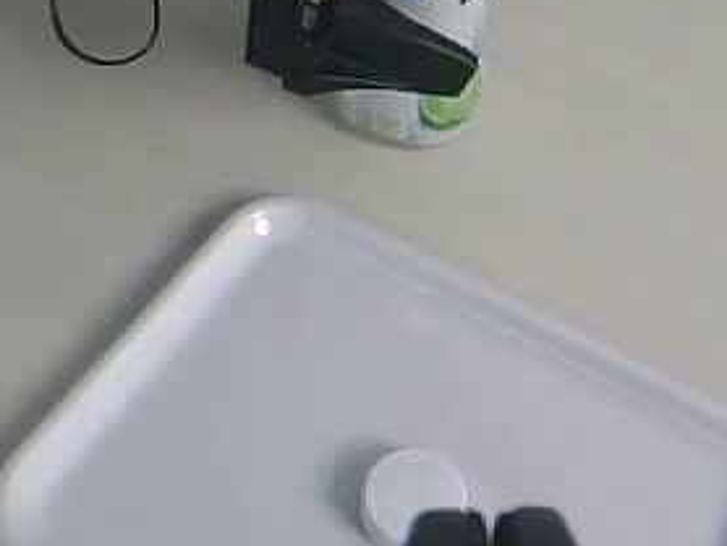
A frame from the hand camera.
> Camera-to-spot at pixel (634, 325) range? In m, please.
Along the camera's viewing axis, the spot at pixel (634, 325) is 0.527 metres out.
> Report the point-to-point distance between the spot at pixel (715, 239) and the tray at (223, 432). In m, please.
The estimated distance from the tray at (223, 432) to the spot at pixel (715, 239) is 0.227 metres.
